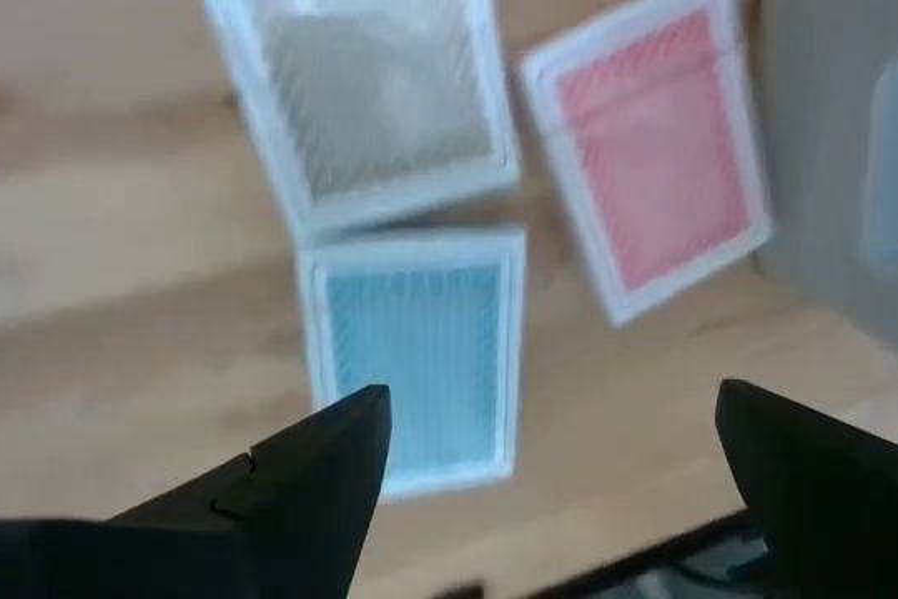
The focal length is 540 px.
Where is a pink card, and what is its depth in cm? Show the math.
Location: (656, 150)
Edges: (558, 187), (754, 117)
Size in the image = √((754 - 558)² + (187 - 117)²) = 208 px
Physical size ≈ 6.6 cm
Depth = focal length · physical size / size in the image = 540 · 6.6 / 208 = 17.1 cm
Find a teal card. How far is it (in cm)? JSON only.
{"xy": [418, 360], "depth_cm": 16.4}
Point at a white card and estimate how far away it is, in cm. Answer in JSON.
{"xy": [373, 100], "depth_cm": 13.4}
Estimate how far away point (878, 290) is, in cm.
16.3
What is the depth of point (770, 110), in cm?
18.3
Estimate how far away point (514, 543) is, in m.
0.228
